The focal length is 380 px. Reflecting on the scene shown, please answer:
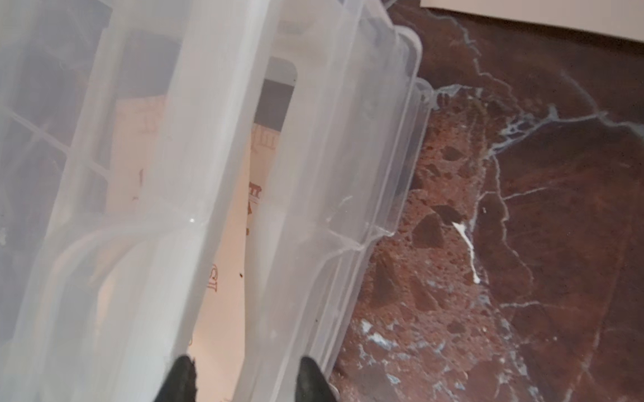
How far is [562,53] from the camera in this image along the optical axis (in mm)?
189

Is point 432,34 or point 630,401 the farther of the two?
point 432,34

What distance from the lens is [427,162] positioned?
0.686ft

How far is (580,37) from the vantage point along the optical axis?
18.7cm

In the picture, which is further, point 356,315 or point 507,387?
point 356,315

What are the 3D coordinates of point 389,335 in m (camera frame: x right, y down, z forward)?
(0.032, 0.064, 0.215)

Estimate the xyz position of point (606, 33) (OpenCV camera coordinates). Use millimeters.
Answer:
(116, -67, 181)

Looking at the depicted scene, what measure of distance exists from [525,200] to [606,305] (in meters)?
0.046

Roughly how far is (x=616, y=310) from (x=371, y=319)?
0.321 ft

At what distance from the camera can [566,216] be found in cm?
18.9

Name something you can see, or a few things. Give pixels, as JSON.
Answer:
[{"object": "clear drawer", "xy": [227, 81]}]

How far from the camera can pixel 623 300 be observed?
0.183m

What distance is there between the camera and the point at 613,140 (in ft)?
0.602

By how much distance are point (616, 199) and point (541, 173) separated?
0.084 feet

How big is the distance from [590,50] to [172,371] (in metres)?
0.204

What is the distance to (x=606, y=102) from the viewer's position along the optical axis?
0.184 m

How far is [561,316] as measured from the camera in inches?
7.47

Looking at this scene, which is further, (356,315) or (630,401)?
(356,315)
